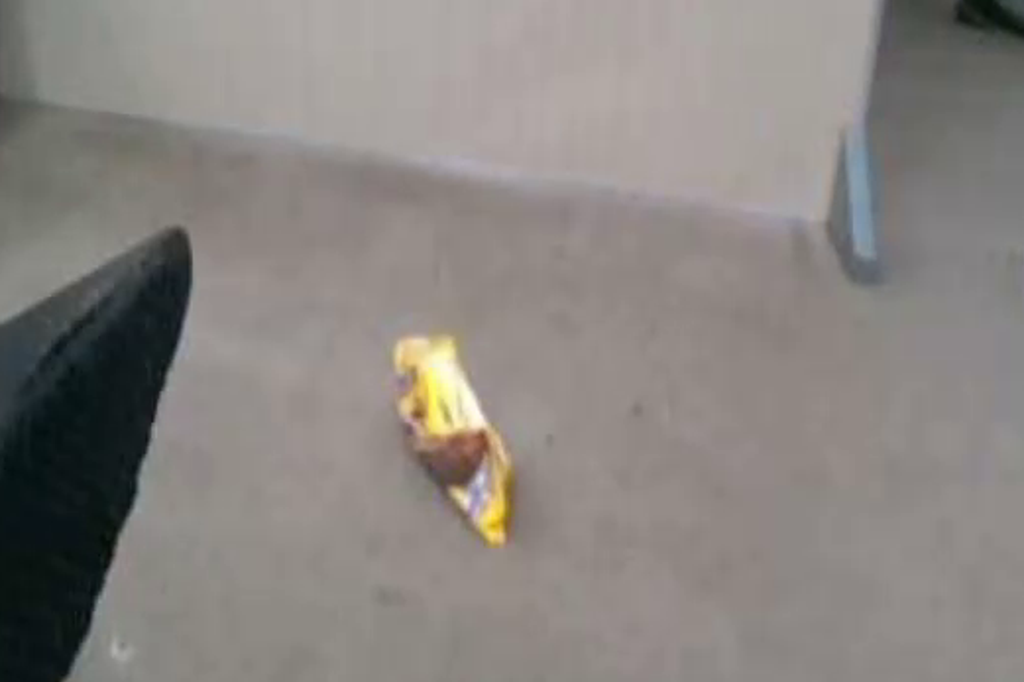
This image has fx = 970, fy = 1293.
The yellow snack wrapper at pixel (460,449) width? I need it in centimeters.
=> 6.4 centimeters.
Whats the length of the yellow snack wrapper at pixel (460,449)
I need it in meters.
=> 0.192 meters.
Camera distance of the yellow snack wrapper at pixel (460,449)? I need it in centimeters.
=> 81.9 centimeters.
